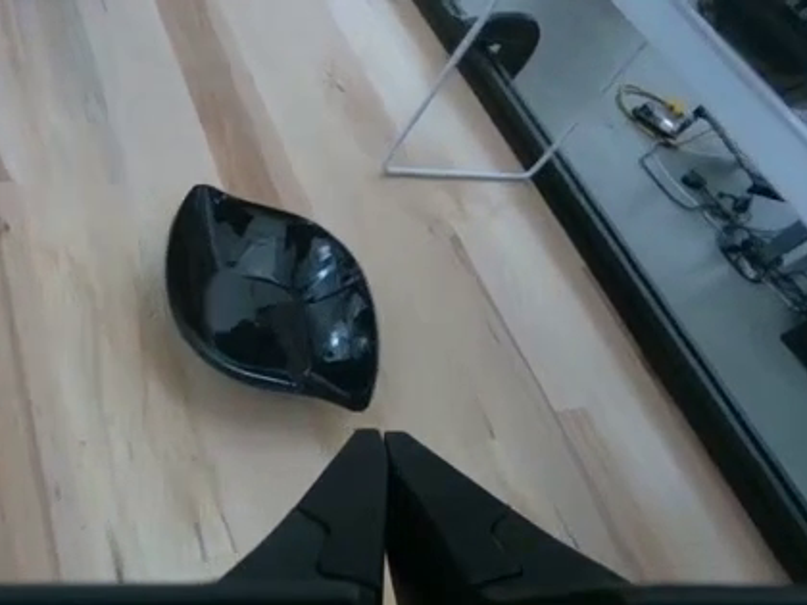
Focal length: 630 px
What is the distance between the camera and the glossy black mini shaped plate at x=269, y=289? Around 24.4 cm
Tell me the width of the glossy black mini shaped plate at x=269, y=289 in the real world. Around 8.2 cm
